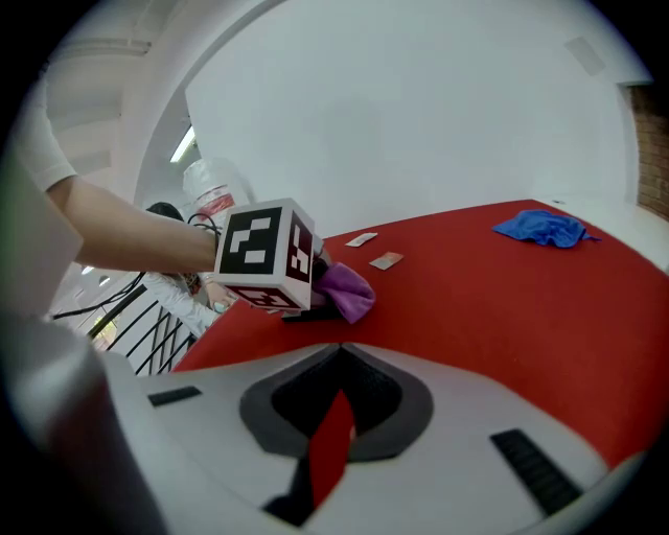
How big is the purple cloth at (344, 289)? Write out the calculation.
Actual size ≈ 9.0 cm
Edges: (326, 273), (368, 311)
Size in the image = √((368 - 326)² + (311 - 273)²) = 57 px
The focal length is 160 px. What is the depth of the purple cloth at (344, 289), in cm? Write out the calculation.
Distance = focal length · actual size / size in the image = 160 · 9.0 / 57 = 25.3 cm
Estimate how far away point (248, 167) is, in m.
0.671
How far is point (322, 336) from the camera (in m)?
0.250
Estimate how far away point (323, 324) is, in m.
0.276
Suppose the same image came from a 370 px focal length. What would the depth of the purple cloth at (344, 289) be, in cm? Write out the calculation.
Distance = focal length · actual size / size in the image = 370 · 9.0 / 57 = 58.4 cm
